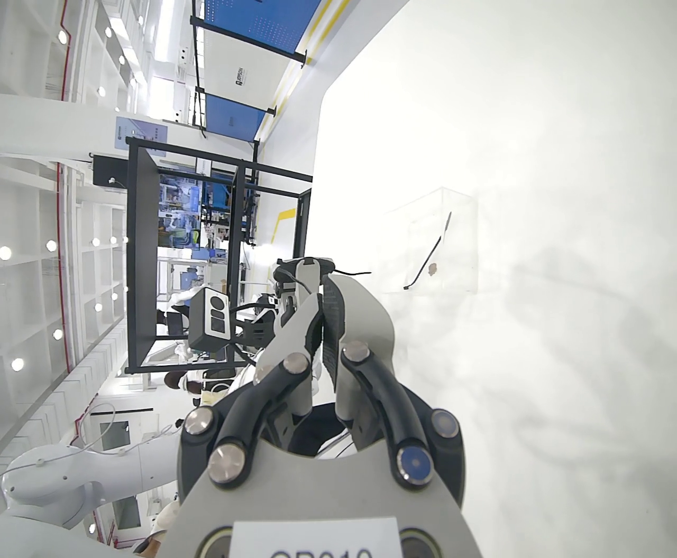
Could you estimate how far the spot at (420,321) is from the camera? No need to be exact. 29 cm
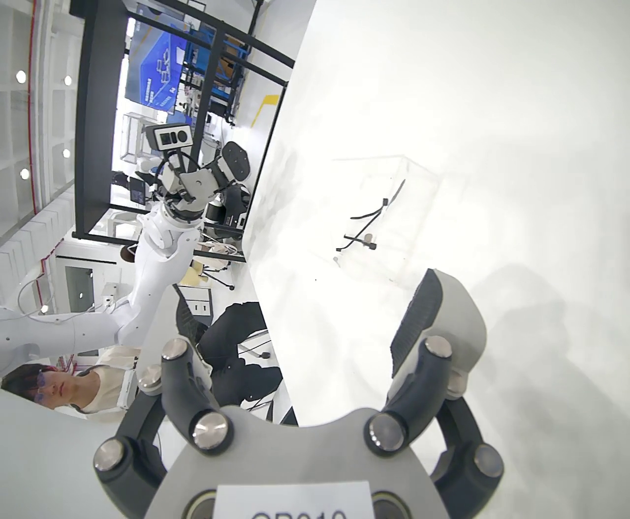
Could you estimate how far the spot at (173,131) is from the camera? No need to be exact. 38 cm
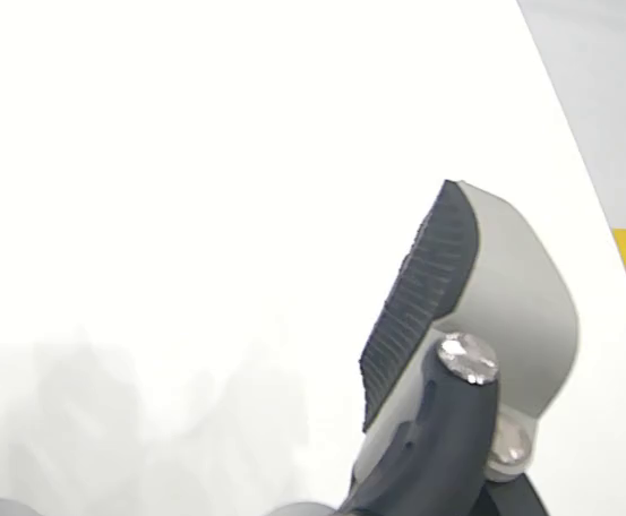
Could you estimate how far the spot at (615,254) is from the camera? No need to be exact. 28 cm
